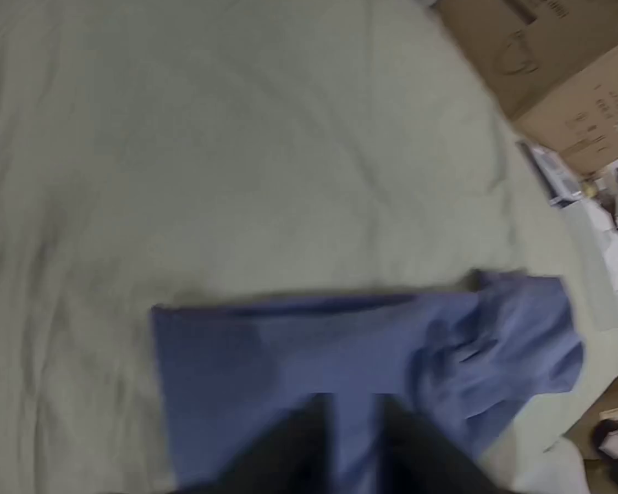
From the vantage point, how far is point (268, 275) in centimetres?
22.0

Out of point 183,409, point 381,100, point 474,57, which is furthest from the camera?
point 474,57

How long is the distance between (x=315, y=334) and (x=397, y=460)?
0.423 ft

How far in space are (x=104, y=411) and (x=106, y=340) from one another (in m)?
0.04

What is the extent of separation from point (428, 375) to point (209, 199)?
0.21 meters

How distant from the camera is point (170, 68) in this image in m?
0.26

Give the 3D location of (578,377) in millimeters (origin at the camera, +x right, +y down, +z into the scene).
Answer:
(306, 151, 247)

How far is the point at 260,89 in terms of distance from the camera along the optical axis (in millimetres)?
292

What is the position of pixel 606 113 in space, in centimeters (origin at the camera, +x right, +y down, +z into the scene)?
(71.2, -35.2, 48.0)

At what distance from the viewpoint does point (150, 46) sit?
262 millimetres

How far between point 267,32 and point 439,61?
0.39 metres

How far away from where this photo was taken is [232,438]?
134mm

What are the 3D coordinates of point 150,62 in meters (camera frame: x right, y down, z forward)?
(-0.162, -0.181, 0.254)

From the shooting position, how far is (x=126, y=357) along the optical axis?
16.3 cm

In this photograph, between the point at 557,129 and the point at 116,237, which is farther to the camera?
the point at 557,129

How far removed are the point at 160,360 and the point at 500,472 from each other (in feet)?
1.07

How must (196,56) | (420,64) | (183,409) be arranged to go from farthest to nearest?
(420,64), (196,56), (183,409)

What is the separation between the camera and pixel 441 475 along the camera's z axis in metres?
0.05

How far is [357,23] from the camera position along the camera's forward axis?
1.495ft

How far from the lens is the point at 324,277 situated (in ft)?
0.77

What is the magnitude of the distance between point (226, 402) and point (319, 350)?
2.58 inches

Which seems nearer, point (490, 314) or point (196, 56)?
point (490, 314)
